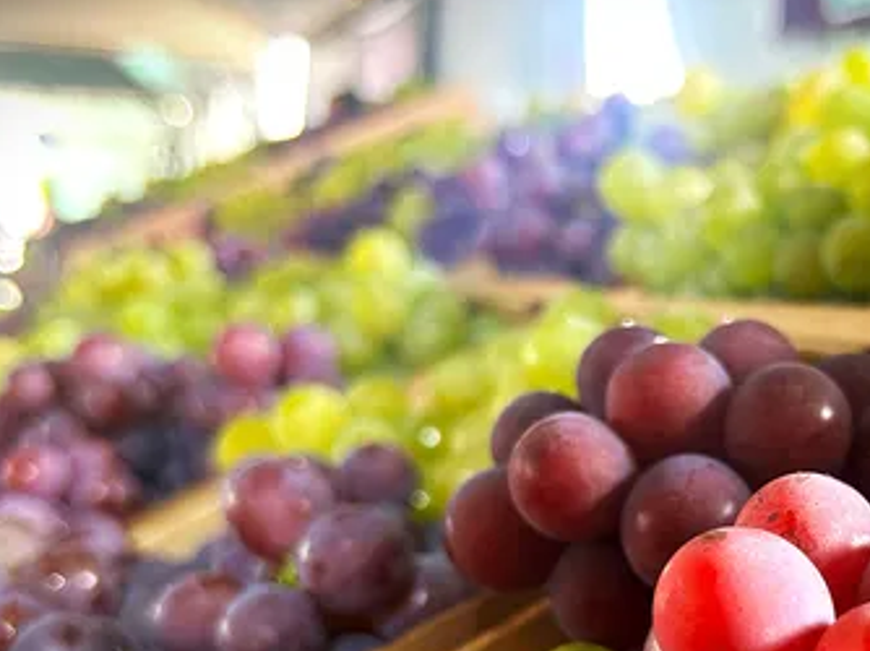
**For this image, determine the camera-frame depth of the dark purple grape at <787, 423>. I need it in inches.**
approx. 9.4 in

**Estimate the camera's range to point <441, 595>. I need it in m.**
approx. 0.311 m

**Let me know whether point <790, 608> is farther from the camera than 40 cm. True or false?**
false

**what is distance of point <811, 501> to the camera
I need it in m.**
approx. 0.198 m

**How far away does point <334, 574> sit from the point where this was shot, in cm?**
approx. 30.0 cm

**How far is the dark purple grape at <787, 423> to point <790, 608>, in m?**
approx. 0.064 m

